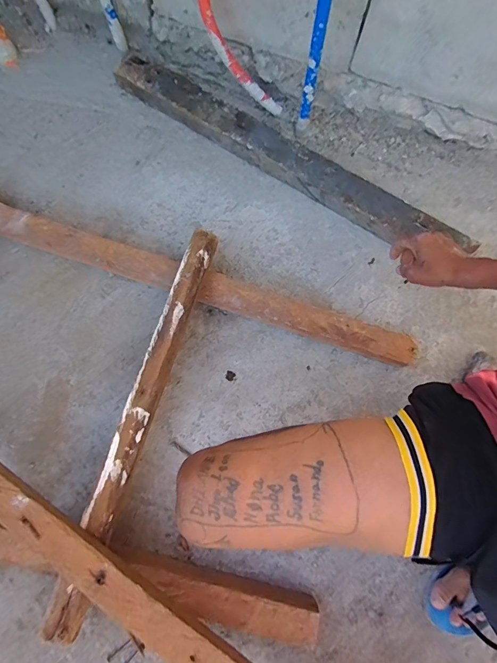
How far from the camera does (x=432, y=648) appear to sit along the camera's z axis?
56.5 centimetres

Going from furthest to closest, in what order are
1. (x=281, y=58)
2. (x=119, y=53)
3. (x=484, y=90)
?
(x=119, y=53), (x=281, y=58), (x=484, y=90)

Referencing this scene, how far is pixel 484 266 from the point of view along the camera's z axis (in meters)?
0.459

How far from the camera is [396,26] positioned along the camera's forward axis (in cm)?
58.5

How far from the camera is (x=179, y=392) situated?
642 mm

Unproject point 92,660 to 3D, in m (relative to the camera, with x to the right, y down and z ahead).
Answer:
(-0.235, 0.493, 0.555)

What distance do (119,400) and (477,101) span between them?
31.61 inches

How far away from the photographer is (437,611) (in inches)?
22.13

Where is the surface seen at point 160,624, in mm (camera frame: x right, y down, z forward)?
(-112, 376, 474)

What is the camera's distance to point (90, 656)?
555 mm

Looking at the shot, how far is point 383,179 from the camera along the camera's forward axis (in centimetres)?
72.8

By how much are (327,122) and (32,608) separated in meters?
0.999

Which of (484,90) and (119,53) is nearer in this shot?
(484,90)

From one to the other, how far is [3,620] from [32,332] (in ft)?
1.496

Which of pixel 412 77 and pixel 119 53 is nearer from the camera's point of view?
pixel 412 77

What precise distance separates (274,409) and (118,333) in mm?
310

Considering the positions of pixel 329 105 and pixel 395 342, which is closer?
pixel 395 342

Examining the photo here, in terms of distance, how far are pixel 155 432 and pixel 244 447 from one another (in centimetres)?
27.0

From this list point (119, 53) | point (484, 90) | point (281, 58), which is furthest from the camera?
point (119, 53)

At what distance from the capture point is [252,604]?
0.537 m

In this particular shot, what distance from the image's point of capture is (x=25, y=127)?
0.766 meters

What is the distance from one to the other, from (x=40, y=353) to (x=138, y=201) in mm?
338

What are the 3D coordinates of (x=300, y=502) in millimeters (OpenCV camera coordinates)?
(51, 167, 362)
